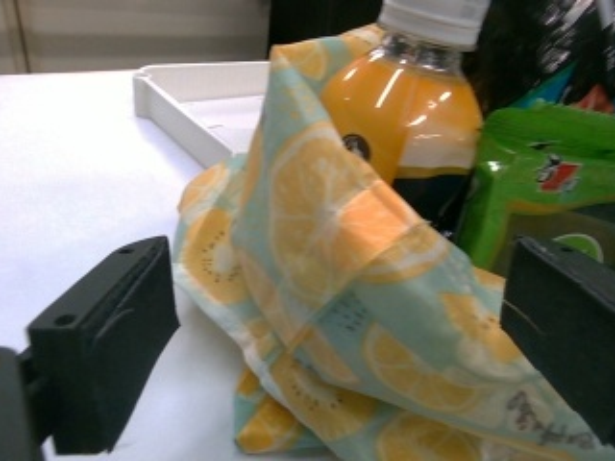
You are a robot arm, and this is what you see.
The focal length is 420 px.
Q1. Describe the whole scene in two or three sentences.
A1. A pale teal cloth printed with citrus and other fruit slices lies crumpled on a white surface between two dark gripper fingers. Behind it are a bottle with orange contents and a shiny green packet. A white tray and some dark, shiny items are visible in the background.

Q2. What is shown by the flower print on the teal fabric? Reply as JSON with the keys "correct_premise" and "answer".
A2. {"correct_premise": false, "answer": "The teal fabric is printed with fruit slices, not flowers."}

Q3. Hey, which is nearer the camera, the cloth bag @ <323, 252> or the green packet @ <585, 183>?
A3. cloth bag

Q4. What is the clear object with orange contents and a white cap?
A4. It is a bottle of what looks like an orange drink.

Q5. How much is the distance from the bottle @ <400, 106> to the green packet @ <585, 183>? I need it in m.
A5. 0.070

